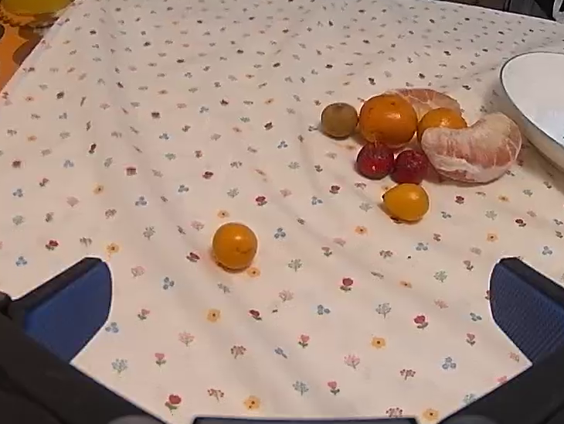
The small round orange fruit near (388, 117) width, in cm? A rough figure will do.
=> 4 centimeters
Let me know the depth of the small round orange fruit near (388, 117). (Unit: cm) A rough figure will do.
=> 41 centimeters
